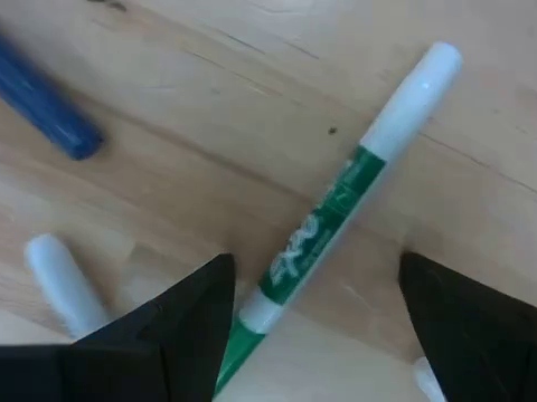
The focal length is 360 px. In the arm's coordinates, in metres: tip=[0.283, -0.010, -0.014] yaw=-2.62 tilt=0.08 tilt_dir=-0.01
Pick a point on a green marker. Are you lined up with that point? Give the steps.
Green marker: at (333, 235)
Going straight down, the gripper lands at: (318, 264)
Offset right in the image ≈ 0.004 m
Offset up in the image ≈ 0.013 m
Image right, in the arm's axes = (cos(yaw), sin(yaw)) = (cos(-2.62), sin(-2.62)) = (-0.867, -0.498)
Image up, in the arm's axes = (-sin(yaw), cos(yaw)) = (0.498, -0.867)
Move = offset right * image right + offset up * image up = 0.004 * (-0.867, -0.498) + 0.013 * (0.498, -0.867) = (0.003, -0.013) m
Target = tip + move = (0.283, -0.010) + (0.003, -0.013) = (0.286, -0.023) m
Length of the move = sqrt(0.003^2 + (-0.013)^2) = 0.013 m
Lined up (within 0.02 m)? 0.013 < 0.02, so yes
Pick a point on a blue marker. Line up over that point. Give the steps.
Blue marker: at (15, 80)
Going straight down, the gripper lands at: (318, 264)
Offset right in the image ≈ -0.078 m
Offset up in the image ≈ 0.053 m
Image right, in the arm's axes = (cos(yaw), sin(yaw)) = (cos(-2.62), sin(-2.62)) = (-0.867, -0.498)
Image up, in the arm's axes = (-sin(yaw), cos(yaw)) = (0.498, -0.867)
Move = offset right * image right + offset up * image up = -0.078 * (-0.867, -0.498) + 0.053 * (0.498, -0.867) = (0.094, -0.007) m
Target = tip + move = (0.283, -0.010) + (0.094, -0.007) = (0.377, -0.017) m
Length of the move = sqrt(0.094^2 + (-0.007)^2) = 0.094 m
Lined up before moving (within 0.02 m)? 0.094 >= 0.02, so no
